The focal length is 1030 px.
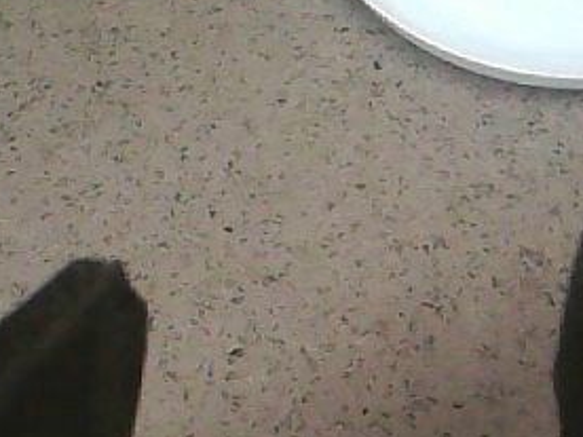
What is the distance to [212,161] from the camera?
321 mm

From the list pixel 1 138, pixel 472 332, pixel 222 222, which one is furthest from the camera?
pixel 1 138

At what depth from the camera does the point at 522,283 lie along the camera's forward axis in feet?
0.96

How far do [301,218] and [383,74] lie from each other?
5.6cm

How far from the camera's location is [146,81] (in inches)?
13.24

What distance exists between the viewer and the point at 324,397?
0.29 metres

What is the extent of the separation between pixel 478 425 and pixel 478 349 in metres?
0.02

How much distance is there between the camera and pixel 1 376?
0.300 ft

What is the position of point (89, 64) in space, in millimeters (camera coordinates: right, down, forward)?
(-66, -51, 342)

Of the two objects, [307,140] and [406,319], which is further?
[307,140]

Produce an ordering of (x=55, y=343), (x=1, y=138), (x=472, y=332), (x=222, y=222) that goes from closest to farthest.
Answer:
(x=55, y=343) < (x=472, y=332) < (x=222, y=222) < (x=1, y=138)

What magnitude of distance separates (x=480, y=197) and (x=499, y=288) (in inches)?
1.13

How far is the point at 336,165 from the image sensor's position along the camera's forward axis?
316mm

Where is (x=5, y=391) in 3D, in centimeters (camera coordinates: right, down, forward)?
(-2.3, 1.4, 9.0)

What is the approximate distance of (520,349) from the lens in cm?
28.6

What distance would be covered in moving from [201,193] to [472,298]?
8.7 cm

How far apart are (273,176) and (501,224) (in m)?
0.07

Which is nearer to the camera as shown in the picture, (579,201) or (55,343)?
(55,343)

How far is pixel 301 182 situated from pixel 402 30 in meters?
0.06

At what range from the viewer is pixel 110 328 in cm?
11.3

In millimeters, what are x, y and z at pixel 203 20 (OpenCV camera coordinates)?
(-30, -66, 344)

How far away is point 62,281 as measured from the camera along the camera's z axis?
0.11m
